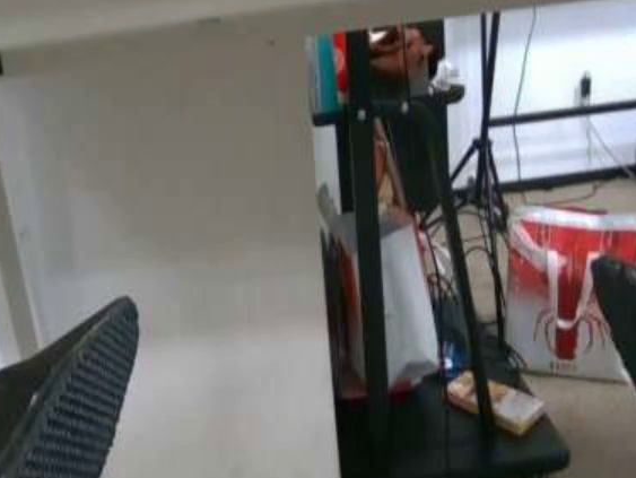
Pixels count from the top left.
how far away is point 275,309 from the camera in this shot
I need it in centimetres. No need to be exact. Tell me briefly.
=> From the viewpoint of this photo, point 275,309 is 86 centimetres away.
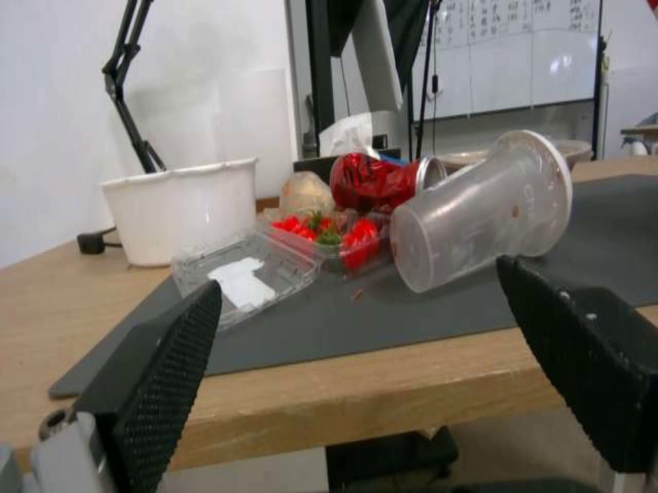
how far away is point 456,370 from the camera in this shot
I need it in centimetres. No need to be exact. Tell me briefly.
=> From the viewpoint of this photo, point 456,370 is 18 centimetres away.
